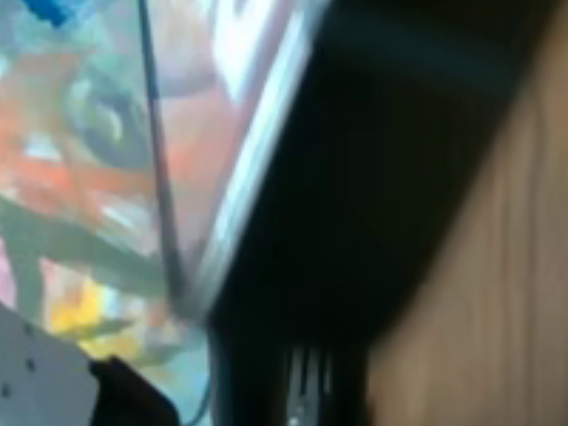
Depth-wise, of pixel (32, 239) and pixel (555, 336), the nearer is pixel (555, 336).
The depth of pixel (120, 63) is 951 mm.
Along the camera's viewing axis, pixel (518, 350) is 430 mm out.
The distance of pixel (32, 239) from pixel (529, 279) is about 826 mm.
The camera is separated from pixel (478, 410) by 435 mm.
